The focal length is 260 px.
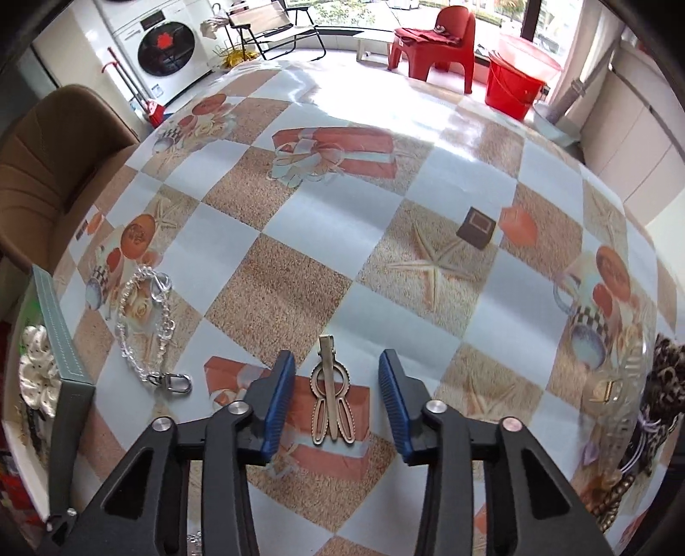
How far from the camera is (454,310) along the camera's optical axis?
0.130 m

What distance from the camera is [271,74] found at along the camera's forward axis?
22.4 centimetres

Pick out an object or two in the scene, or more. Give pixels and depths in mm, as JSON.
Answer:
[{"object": "bronze hair clip", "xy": [332, 391], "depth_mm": 123}]

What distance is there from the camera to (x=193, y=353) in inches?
5.40

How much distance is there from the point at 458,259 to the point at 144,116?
186.4 cm

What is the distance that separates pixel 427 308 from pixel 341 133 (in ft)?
0.471

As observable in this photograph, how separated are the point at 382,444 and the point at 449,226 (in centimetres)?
12.6

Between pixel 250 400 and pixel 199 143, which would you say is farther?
pixel 199 143

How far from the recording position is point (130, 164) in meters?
0.216

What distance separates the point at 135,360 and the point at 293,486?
0.131 metres

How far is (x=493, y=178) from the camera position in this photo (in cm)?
14.7

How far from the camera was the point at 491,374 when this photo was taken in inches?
4.60

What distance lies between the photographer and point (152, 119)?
105.8 centimetres

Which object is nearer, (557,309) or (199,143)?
(557,309)

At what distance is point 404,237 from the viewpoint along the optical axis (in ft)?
0.475

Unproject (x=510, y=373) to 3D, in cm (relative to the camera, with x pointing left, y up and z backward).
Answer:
(-9.5, -4.4, -11.5)

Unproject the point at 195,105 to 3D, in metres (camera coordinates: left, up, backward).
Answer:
(0.174, 0.232, -0.231)

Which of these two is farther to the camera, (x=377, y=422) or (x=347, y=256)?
(x=347, y=256)
